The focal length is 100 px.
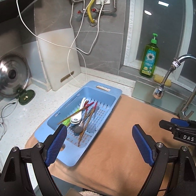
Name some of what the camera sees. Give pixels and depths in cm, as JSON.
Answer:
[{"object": "white counter", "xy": [27, 114], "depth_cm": 42.2}, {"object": "blue drain basket", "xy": [109, 93], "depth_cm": 43.0}, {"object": "metal spoon", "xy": [79, 129], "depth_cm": 35.7}]

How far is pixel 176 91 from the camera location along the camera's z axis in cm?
46.4

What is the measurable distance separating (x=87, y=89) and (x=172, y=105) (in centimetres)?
47.9

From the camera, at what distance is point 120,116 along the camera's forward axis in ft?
1.378

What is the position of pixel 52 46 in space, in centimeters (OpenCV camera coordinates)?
(-24.9, -28.0, 43.3)

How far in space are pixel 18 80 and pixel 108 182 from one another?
2.415 ft

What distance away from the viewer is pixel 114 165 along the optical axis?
0.871 ft

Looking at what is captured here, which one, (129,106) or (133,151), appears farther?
(129,106)

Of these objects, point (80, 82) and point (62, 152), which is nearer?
point (62, 152)

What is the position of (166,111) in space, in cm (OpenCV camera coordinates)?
(39.7, 7.5, 45.9)

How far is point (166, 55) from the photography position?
47.8cm

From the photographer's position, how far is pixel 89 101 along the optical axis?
0.487m

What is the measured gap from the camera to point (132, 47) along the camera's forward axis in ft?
1.844

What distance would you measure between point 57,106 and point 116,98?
0.983 feet

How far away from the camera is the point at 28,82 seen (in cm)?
58.6

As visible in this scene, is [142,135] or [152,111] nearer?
[142,135]

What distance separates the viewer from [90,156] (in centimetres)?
28.9

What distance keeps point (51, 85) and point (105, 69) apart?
1.190 ft
